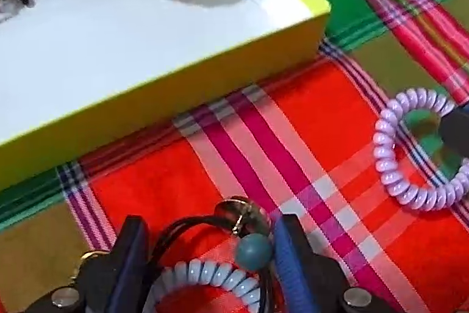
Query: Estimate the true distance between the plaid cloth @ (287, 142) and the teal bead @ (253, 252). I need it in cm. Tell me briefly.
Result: About 5.4 centimeters.
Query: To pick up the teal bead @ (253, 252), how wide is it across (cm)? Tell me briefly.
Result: Somewhere near 1.2 centimeters.
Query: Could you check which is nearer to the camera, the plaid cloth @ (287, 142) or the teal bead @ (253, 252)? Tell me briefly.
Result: The teal bead sits closer.
